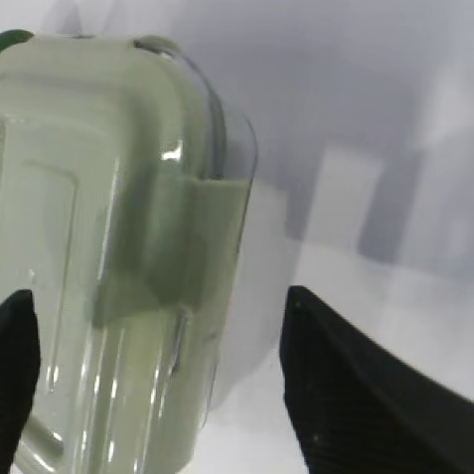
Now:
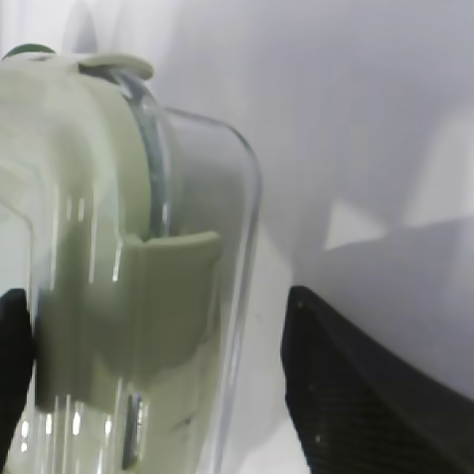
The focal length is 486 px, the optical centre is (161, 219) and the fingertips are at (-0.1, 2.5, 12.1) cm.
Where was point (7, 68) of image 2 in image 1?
[41, 44]
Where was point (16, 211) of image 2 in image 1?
[55, 169]
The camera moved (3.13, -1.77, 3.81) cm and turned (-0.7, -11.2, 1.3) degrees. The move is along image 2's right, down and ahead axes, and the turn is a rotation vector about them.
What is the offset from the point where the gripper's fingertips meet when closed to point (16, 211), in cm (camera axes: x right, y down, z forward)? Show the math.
In image 1: (55, 169)
Lens distortion: small
Without the rotation = (55, 169) rotated by (0.7, 11.2, -1.3) degrees = (150, 165)
Shift in x = 150 - 16 = 134 px
Pixels from centre = 150 - 161 = -11 px
Depth = (focal length * move right - pixels from centre * move ahead) / shift = (486 * 3.13 - (-11) * 3.81) / 134 = (1521.18 - (-41.91)) / 134 = 1563.09 / 134 = 11.7 cm
Right of the camera = (x - centre x) * depth / focal length = (16 - 161) * 11.7 / 486 = -3.5 cm
Down from the camera = (y - centre y) * depth / focal length = (211 - 219) * 11.7 / 486 = -0.2 cm
Offset = (right, down, depth) - fingertips = (-3.5, -0.2, 11.7) - (-0.1, 2.5, 12.1) = (-3.4, -2.7, -0.4) cm
Between the fingers? no
